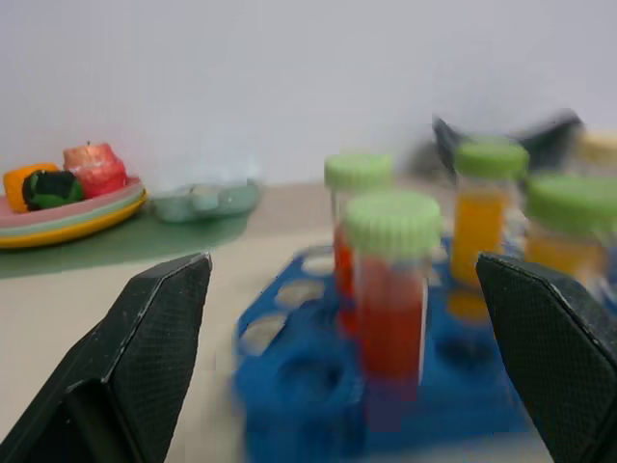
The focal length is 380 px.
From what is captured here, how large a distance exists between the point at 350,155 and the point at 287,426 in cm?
12.8

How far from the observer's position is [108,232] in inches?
17.83

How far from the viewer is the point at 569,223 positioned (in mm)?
135

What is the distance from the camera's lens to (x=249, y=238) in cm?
41.1

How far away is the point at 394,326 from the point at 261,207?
36.9cm

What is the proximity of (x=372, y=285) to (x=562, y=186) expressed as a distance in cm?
8.1

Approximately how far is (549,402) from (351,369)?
96 millimetres

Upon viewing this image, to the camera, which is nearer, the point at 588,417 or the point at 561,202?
the point at 588,417

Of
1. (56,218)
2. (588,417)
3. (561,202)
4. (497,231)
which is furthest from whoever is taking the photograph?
(56,218)

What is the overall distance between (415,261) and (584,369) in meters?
0.07

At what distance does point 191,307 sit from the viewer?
0.284ft

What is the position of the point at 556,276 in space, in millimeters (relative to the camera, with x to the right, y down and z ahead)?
(49, 9, 75)

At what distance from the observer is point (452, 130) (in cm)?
54.3

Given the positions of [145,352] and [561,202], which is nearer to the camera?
[145,352]

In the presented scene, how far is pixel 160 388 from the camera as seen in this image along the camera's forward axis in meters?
0.07

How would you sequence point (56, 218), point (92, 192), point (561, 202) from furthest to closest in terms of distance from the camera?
point (92, 192) → point (56, 218) → point (561, 202)

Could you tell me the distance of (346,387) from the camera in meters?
0.15

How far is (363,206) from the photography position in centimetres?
13.5

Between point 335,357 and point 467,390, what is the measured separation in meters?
0.05

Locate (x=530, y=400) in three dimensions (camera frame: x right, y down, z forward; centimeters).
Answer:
(4.5, 3.4, 7.6)

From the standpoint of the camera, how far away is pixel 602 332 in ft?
0.20

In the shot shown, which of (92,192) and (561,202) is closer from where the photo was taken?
(561,202)

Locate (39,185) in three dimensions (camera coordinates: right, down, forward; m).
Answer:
(-0.300, -0.053, 0.421)
